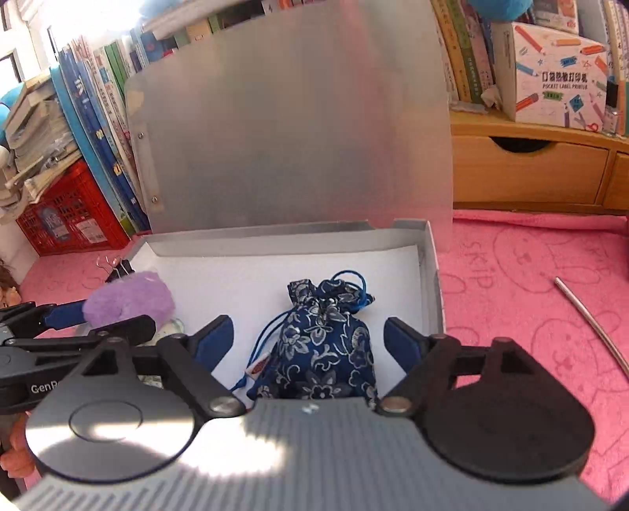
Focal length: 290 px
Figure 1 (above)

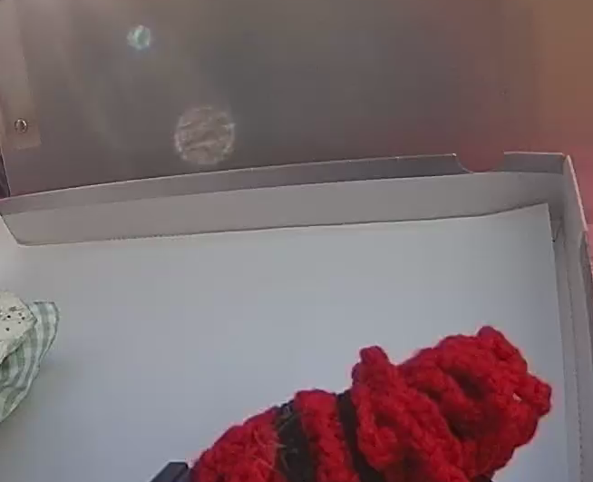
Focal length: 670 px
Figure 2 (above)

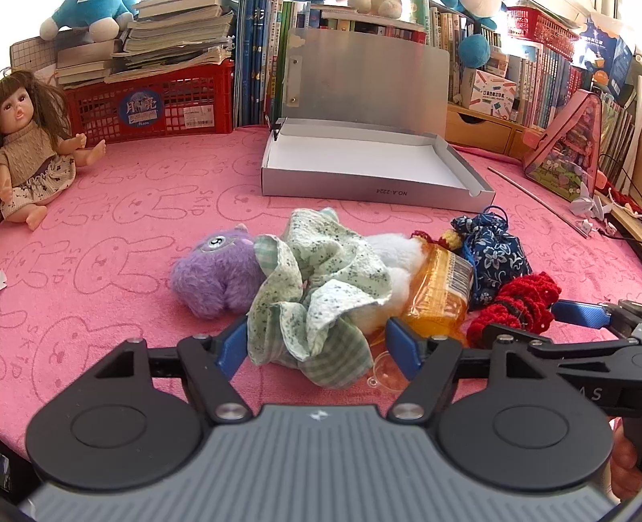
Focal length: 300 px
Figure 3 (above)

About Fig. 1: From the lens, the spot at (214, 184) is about 28.2 centimeters away.
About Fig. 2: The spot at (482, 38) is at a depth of 26.7 centimeters.
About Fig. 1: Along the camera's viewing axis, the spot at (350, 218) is 25.7 centimeters out.
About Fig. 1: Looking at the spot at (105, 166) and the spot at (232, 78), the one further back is the spot at (105, 166).
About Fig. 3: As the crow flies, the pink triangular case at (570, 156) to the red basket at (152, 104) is 87.7 centimeters.
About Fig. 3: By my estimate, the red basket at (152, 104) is 49.0 centimeters from the camera.
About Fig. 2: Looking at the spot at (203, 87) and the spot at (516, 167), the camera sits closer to the spot at (516, 167).
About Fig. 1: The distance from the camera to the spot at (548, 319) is 15.6 centimeters.
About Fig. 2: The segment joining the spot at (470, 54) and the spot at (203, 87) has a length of 12.9 centimeters.
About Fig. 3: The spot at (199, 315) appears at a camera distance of 20.6 centimeters.
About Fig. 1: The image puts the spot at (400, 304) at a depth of 19.9 centimeters.
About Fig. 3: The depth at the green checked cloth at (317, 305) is 14.4 centimeters.
